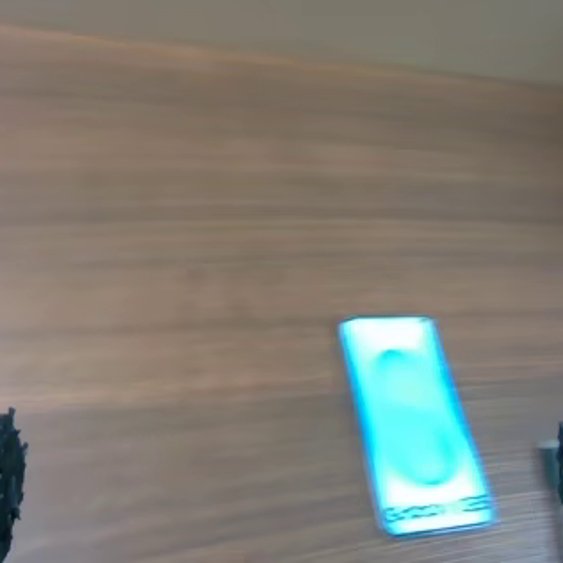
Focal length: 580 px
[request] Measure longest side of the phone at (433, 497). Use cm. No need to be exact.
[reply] Best guess, 14 centimeters.
